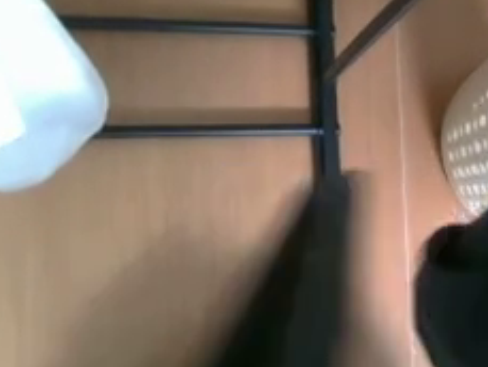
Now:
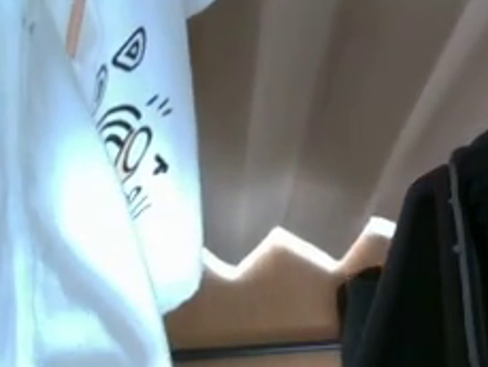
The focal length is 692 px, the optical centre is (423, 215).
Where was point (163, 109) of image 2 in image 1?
out of view
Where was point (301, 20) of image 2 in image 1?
out of view
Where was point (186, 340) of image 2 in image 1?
[131, 7]
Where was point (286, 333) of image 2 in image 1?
[246, 12]
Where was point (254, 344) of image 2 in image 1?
[209, 20]
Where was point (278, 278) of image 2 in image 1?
out of view
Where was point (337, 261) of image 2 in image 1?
out of view
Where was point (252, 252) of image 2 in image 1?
out of view
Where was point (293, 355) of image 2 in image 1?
[253, 37]
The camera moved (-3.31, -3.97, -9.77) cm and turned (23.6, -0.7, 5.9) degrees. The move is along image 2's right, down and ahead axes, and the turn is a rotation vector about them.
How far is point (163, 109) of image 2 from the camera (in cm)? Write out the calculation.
In image 1: out of view, so can't triangulate
Estimated depth ≈ 54.4 cm
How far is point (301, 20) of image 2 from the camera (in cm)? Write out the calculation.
In image 1: out of view, so can't triangulate
Estimated depth ≈ 75.5 cm
